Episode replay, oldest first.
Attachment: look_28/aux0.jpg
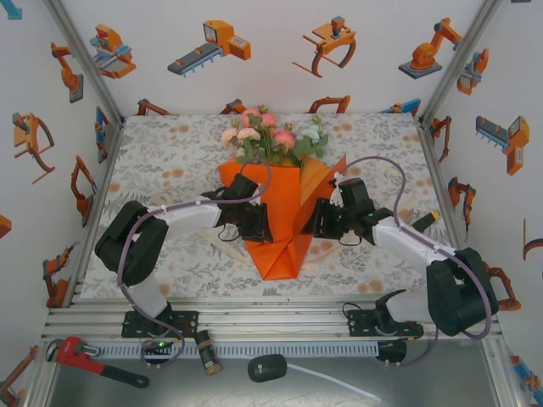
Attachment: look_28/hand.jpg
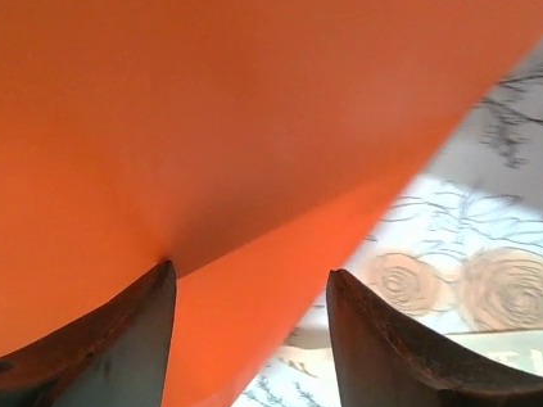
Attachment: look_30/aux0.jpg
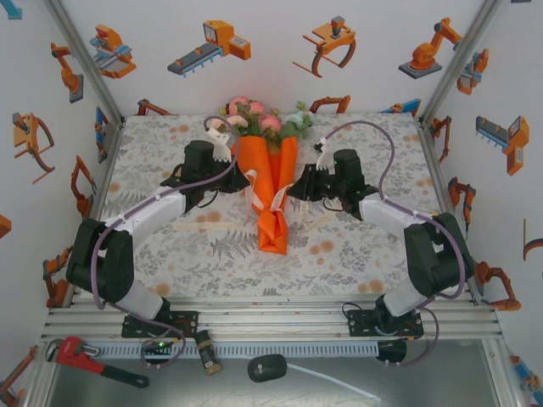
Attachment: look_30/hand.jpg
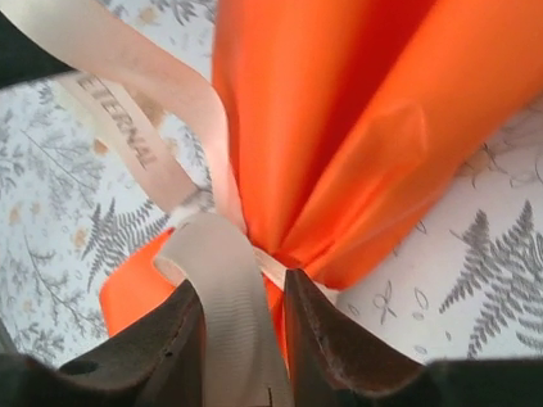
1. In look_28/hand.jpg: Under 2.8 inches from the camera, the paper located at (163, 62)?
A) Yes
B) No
B) No
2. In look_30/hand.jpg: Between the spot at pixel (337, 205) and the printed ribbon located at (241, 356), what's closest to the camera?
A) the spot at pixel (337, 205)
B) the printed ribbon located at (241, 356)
B) the printed ribbon located at (241, 356)
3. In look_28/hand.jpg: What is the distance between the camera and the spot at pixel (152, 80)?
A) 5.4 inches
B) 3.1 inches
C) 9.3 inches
A) 5.4 inches
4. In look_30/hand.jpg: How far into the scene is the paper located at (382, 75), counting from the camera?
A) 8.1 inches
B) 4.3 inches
A) 8.1 inches
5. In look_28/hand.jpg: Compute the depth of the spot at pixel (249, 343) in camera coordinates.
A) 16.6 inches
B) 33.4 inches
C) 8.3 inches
C) 8.3 inches
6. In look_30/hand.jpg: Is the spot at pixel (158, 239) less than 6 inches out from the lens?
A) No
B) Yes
A) No
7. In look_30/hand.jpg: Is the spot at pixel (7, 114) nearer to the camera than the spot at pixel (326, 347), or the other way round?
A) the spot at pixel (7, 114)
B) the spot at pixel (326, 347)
B) the spot at pixel (326, 347)
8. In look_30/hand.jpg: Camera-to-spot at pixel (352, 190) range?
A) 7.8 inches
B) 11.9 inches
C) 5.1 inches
A) 7.8 inches
